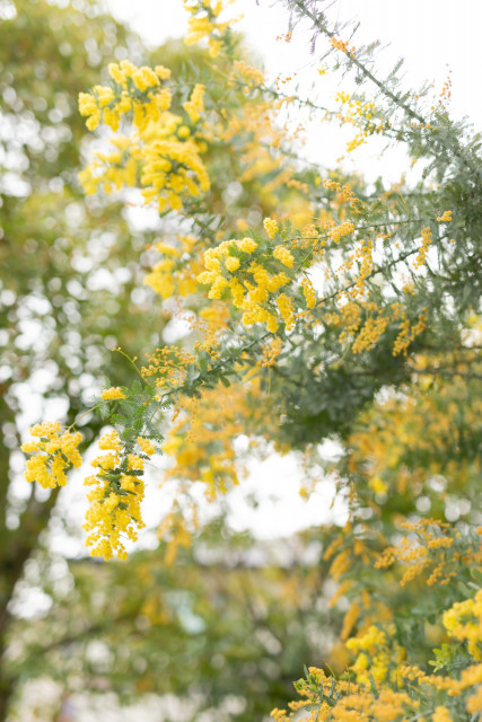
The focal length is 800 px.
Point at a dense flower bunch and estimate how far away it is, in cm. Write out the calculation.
Pixel: (148, 137)
Endpoints: (112, 64), (180, 208)
Apparent size = √((180 − 112)² + (208 − 64)²) = 159 px
Real size ≈ 13.0 cm
Depth = focal length × real size / apparent size = 800 × 13.0 / 159 = 65.4 cm
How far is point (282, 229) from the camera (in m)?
0.54
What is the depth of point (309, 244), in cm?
53.9
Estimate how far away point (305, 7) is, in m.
0.55
